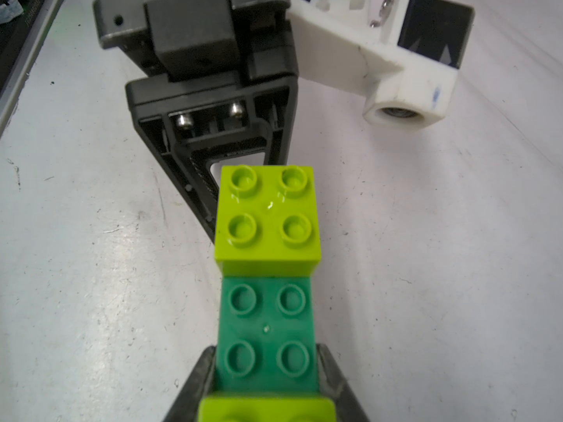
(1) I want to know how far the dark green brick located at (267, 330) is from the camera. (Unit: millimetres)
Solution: About 81 mm
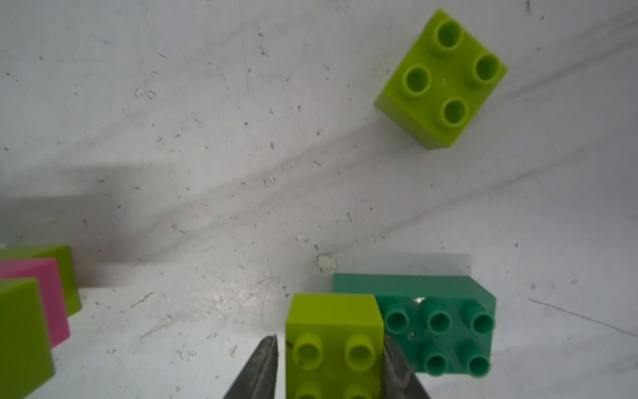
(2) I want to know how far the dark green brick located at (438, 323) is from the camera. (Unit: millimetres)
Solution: About 94 mm
